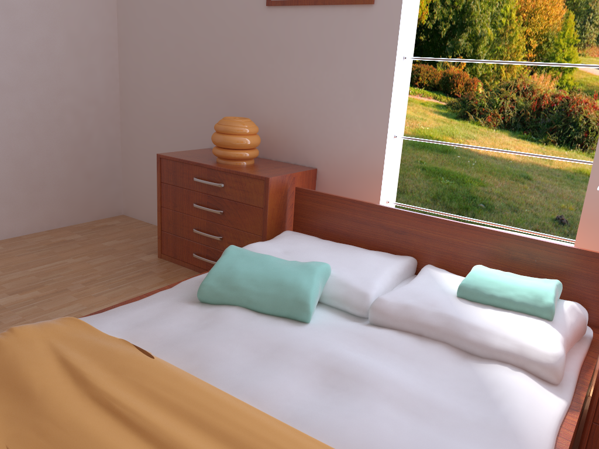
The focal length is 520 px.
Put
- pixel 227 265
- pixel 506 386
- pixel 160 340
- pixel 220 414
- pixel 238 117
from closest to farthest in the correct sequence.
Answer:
pixel 220 414
pixel 506 386
pixel 160 340
pixel 227 265
pixel 238 117

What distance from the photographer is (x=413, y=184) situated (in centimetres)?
456

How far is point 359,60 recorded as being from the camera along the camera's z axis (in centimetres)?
253

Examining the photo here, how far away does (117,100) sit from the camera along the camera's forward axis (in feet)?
11.9

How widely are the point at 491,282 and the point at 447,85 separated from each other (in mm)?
2868

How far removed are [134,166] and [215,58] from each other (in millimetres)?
1087

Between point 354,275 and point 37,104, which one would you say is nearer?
point 354,275

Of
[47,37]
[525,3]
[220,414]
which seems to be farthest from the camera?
[525,3]

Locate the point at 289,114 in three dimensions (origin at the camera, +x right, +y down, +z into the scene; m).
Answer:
(-0.06, -0.60, 2.83)

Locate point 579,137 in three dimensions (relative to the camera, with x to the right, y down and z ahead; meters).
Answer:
(2.10, -0.65, 3.88)

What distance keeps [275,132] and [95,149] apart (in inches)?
56.7

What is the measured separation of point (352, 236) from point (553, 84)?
2.48m

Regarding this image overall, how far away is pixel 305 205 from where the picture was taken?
8.45 ft

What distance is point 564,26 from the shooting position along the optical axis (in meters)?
3.79

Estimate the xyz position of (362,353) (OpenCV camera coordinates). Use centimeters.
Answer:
(19, 39, 158)

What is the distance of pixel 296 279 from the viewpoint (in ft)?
5.92

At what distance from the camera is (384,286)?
1.96 metres

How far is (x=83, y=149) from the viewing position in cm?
351

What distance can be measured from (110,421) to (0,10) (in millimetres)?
2713

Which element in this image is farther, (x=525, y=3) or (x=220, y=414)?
(x=525, y=3)

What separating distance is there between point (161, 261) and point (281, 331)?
1.58 m

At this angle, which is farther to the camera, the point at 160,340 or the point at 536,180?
the point at 536,180

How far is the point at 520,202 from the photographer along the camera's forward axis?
4.20 meters
